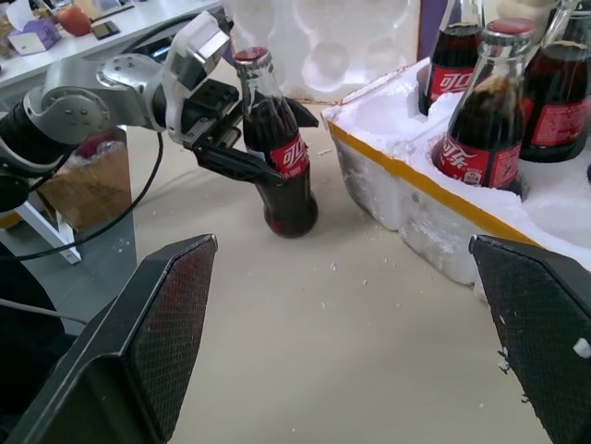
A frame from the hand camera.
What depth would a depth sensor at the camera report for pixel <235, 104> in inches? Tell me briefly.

13 in.

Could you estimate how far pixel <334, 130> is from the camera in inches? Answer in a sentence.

The depth is 13 in.

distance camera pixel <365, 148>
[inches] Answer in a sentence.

It's roughly 12 in from the lens.

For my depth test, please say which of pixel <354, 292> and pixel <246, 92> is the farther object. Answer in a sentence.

Pixel <354, 292> is deeper.

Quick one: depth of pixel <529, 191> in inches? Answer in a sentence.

It's roughly 10 in from the lens.

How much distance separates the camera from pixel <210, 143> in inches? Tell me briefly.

Roughly 12 in.

